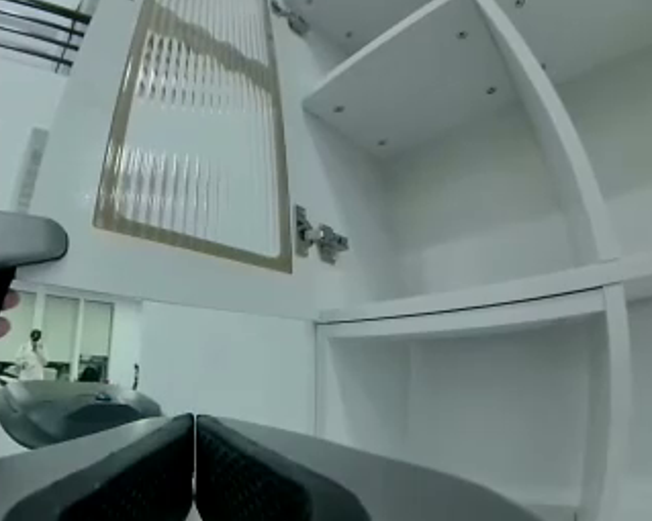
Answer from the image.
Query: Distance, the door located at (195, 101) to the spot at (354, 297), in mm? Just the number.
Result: 308
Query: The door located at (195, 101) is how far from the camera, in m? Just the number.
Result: 0.291
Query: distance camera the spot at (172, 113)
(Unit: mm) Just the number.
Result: 265
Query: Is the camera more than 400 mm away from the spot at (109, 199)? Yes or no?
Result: No.
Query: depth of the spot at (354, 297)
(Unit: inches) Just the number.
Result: 16.7
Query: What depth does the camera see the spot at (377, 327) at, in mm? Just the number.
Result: 316
